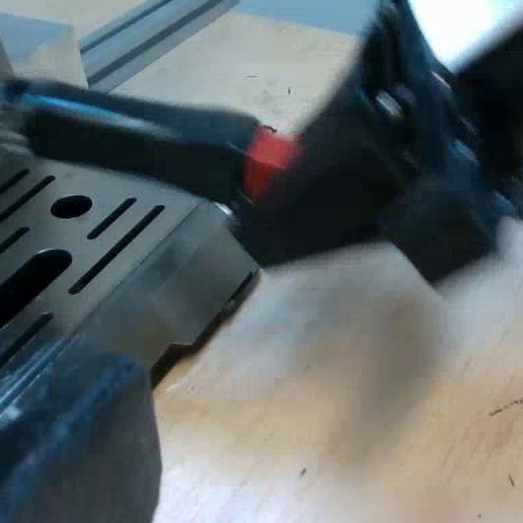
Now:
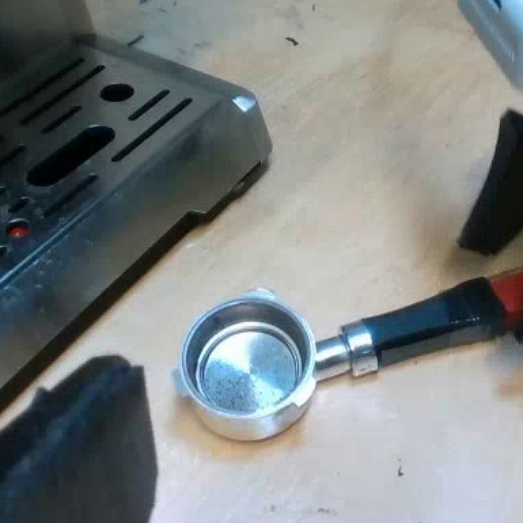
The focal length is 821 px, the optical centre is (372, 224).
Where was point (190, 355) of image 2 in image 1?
out of view
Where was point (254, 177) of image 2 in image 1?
[246, 292]
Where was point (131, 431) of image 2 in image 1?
on the gripper
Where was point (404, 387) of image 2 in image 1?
out of view
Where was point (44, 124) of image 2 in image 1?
out of view
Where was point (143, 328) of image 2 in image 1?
hidden
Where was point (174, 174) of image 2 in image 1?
[149, 302]
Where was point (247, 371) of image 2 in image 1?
out of view
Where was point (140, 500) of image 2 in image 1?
on the gripper
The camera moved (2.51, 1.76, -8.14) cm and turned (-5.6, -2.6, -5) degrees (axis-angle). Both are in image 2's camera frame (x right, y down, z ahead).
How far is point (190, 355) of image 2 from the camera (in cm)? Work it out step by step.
In image 1: out of view, so can't triangulate
Estimated depth ≈ 37.3 cm
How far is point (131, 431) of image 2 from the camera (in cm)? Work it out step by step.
In image 1: it moves with the camera, so can't triangulate
Estimated depth ≈ 10.9 cm
